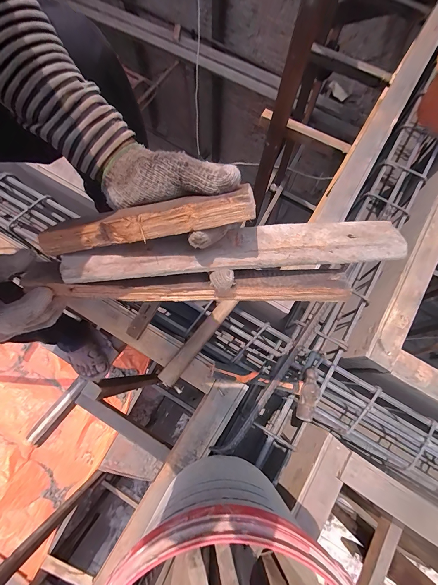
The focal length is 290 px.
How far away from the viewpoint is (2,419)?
1.883 m

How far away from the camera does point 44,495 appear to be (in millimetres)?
1860

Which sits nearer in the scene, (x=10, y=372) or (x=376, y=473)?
(x=376, y=473)

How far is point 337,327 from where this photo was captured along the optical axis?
95.0 centimetres

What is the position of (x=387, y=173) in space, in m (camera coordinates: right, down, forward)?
(0.722, -0.508, 1.223)

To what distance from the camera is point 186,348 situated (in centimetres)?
66.9

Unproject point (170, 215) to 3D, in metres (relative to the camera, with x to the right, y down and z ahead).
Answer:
(-0.040, -0.064, 0.238)

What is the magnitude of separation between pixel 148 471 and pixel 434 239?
200.5cm

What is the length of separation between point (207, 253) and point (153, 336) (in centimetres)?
47.0

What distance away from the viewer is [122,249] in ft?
0.910

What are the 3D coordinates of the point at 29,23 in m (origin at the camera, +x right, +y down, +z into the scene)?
(-0.167, -0.236, 0.251)

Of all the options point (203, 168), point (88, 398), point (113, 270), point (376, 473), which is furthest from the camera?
point (88, 398)

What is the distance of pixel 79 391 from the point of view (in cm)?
101.8

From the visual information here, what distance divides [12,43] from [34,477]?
7.871ft

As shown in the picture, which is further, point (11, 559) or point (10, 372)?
point (10, 372)

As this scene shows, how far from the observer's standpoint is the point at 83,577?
172.3cm

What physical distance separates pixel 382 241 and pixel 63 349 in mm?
1032

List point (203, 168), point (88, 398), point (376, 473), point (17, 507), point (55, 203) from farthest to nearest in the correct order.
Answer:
point (17, 507) → point (88, 398) → point (55, 203) → point (376, 473) → point (203, 168)

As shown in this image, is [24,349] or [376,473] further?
[24,349]

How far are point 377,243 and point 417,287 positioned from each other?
0.551 metres

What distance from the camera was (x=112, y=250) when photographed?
27.6cm

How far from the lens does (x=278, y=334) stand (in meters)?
0.753

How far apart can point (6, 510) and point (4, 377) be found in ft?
2.650
